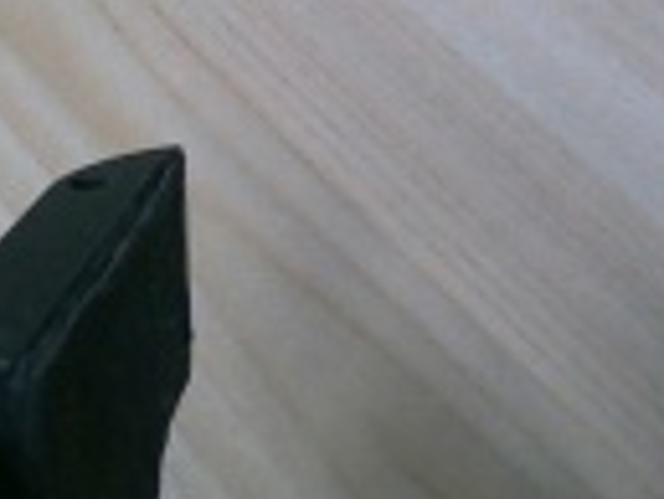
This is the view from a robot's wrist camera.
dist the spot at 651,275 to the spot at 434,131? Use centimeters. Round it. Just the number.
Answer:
3
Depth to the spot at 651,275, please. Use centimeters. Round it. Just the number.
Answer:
13
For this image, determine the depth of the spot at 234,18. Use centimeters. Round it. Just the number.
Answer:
14
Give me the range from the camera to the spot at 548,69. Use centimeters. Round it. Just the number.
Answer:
14
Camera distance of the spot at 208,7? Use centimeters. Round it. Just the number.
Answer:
15
